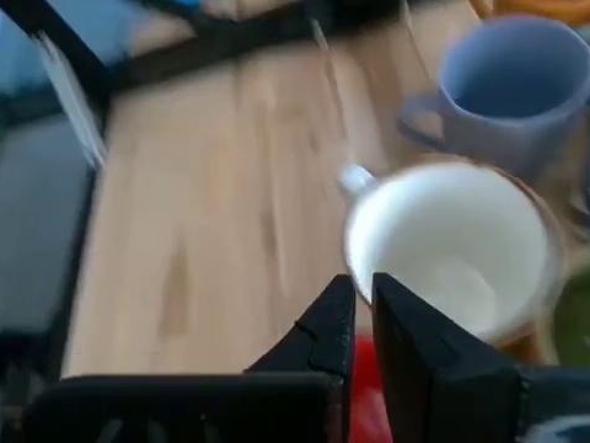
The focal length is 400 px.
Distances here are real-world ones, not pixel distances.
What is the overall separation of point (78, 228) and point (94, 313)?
0.395ft

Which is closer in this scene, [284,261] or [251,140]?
[284,261]

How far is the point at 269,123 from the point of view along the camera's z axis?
1.538 feet

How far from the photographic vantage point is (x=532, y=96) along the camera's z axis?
0.906 feet

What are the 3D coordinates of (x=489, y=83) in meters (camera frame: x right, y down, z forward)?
(0.139, -0.099, 0.274)

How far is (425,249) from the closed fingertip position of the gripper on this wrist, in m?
0.09

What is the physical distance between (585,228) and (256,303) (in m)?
0.27

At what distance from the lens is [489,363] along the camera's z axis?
5.8 centimetres

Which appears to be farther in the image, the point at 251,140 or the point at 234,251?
the point at 251,140

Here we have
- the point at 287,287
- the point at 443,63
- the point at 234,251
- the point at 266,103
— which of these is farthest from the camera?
the point at 266,103

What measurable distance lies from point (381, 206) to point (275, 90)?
0.34 m

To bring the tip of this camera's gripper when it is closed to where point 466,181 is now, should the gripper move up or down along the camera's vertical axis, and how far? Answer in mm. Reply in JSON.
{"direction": "up", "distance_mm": 38}

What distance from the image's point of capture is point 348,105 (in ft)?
1.46

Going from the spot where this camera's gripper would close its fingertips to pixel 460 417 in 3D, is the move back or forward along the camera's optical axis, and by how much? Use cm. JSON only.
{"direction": "back", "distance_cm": 5.9}

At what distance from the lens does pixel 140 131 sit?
53.8 cm

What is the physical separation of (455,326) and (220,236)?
0.36 meters

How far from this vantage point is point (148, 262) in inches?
17.01

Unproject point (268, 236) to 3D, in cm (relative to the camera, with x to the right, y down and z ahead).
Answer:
(-2.5, 1.5, 39.9)

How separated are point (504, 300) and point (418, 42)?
0.39 m

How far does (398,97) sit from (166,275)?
0.31m

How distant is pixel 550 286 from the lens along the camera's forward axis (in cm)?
15.3

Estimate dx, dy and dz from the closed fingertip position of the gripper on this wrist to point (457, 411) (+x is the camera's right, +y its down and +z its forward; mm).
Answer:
(2, 6, -58)

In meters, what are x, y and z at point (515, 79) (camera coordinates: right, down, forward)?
(0.157, -0.101, 0.271)

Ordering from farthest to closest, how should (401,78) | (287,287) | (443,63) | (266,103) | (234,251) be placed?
(266,103) → (401,78) → (234,251) → (287,287) → (443,63)

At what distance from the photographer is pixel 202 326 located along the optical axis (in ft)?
1.24

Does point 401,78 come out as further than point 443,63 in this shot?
Yes

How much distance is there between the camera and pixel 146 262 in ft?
1.42
